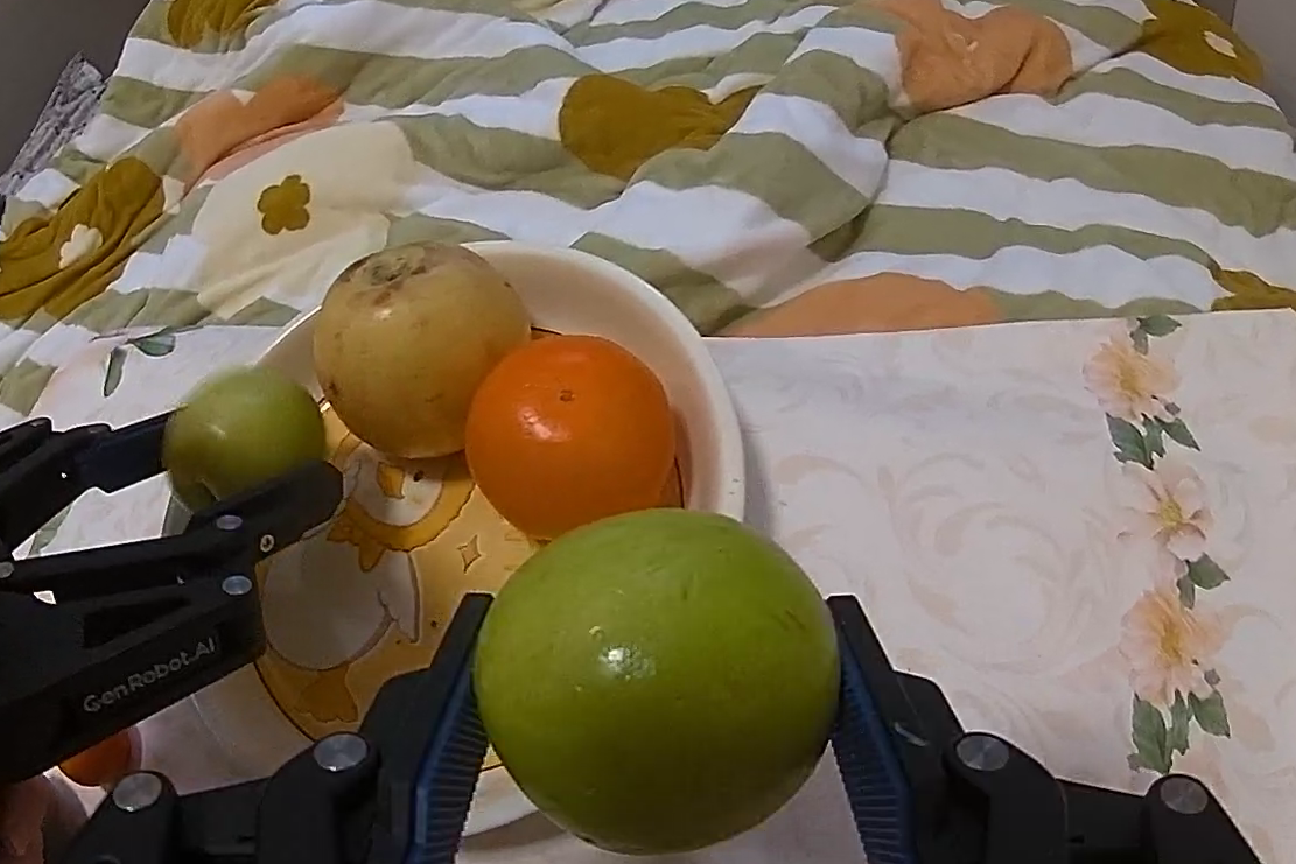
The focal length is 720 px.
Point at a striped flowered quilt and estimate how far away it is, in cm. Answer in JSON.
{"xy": [826, 124], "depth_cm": 51.8}
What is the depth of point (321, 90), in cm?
72.3
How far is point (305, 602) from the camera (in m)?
0.219
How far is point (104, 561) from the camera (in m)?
0.124
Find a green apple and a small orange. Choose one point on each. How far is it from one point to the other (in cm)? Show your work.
Green apple: pixel (657, 671), depth ~ 8.3 cm
Small orange: pixel (567, 423), depth ~ 18.4 cm
Gap in the image plane ~ 3.9 cm
Depth gap = 18.4 - 8.3 = 10.1 cm
Distance = sqrt(gap in the image plane**2 + depth gap**2) = sqrt(3.9**2 + 10.1**2) = 10.8 cm
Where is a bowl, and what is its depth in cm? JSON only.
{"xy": [359, 603], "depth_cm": 21.6}
